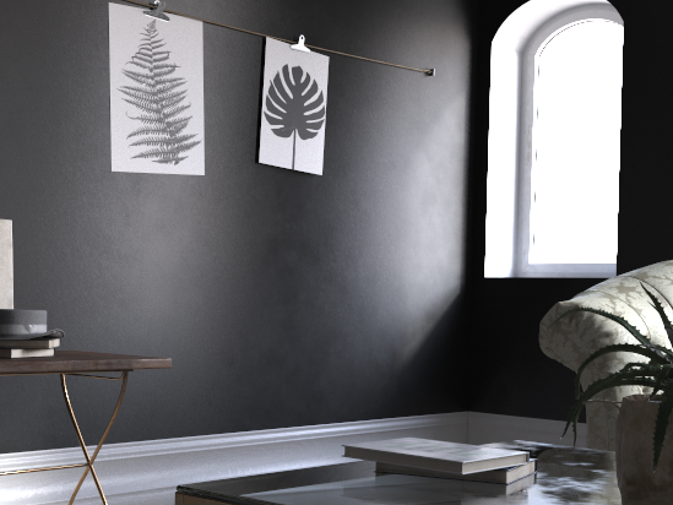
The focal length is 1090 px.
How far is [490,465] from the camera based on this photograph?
6.68 feet

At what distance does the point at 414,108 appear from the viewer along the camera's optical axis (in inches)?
226

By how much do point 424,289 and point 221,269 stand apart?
1403 mm

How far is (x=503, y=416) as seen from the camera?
19.2ft

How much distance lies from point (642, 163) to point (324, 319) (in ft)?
5.83

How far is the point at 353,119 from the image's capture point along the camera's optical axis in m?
5.40

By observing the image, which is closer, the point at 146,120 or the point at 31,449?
the point at 31,449

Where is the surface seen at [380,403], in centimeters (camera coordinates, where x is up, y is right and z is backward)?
(-77, 23, -552)

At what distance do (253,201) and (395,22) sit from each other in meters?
1.37

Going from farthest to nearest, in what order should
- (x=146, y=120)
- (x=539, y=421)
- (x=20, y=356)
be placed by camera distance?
(x=539, y=421) > (x=146, y=120) > (x=20, y=356)

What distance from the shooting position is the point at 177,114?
4.62 metres

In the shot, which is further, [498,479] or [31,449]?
[31,449]

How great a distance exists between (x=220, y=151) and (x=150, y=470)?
1.38 meters

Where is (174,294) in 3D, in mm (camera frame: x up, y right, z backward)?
(-178, -671, -4593)

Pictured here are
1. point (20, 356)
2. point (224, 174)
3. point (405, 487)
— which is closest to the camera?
point (405, 487)

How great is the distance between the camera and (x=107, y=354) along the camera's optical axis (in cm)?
369

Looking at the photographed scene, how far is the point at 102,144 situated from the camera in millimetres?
4356

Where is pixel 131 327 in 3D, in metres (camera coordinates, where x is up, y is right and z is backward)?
(-0.31, -0.82, -4.44)

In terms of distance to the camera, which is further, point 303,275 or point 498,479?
point 303,275

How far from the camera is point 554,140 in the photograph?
20.2 feet

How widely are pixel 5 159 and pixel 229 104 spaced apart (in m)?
1.10

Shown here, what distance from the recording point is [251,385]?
489 centimetres

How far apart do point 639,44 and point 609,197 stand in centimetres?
87
